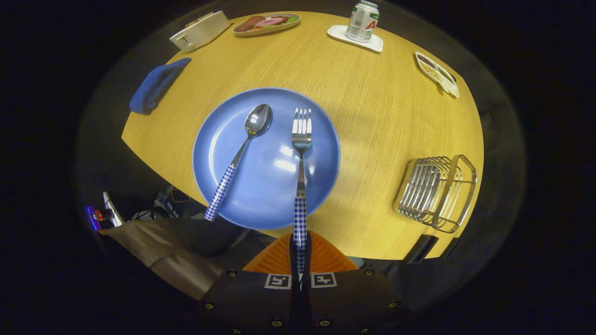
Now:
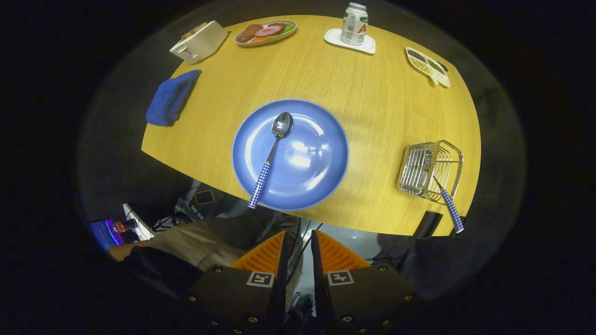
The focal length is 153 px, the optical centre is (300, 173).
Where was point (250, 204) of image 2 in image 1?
[207, 216]
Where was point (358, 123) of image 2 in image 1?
[355, 125]
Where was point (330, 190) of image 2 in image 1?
[312, 207]
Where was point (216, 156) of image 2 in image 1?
[182, 152]
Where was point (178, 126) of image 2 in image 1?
[154, 116]
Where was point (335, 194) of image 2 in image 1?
[318, 213]
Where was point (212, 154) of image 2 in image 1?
[178, 150]
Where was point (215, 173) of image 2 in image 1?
[178, 172]
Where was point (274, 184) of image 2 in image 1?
[241, 193]
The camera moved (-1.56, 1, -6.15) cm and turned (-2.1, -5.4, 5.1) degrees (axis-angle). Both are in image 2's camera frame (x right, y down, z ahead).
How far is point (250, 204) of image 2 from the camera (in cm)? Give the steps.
In image 1: (207, 216)
Lens distortion: too large to triangulate
Depth by eye ≈ 23.3 cm
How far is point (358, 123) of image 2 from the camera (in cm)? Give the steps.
In image 1: (355, 125)
Lens distortion: too large to triangulate
Depth by eye ≈ 25.7 cm
